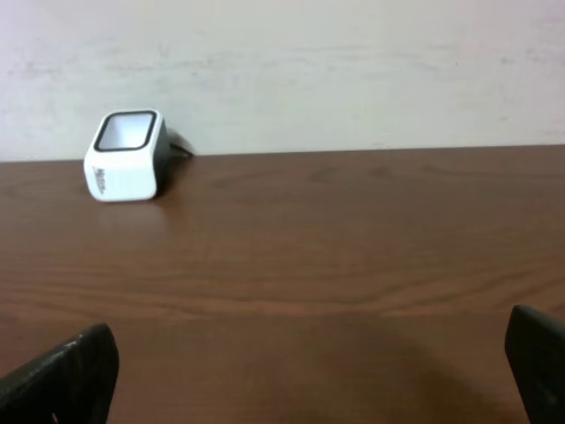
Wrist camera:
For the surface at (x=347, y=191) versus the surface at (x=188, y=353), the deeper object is the surface at (x=347, y=191).
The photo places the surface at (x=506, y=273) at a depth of 35.3 centimeters.
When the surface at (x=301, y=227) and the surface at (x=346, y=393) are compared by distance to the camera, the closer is the surface at (x=346, y=393).
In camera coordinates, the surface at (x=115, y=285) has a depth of 37.6 centimeters.
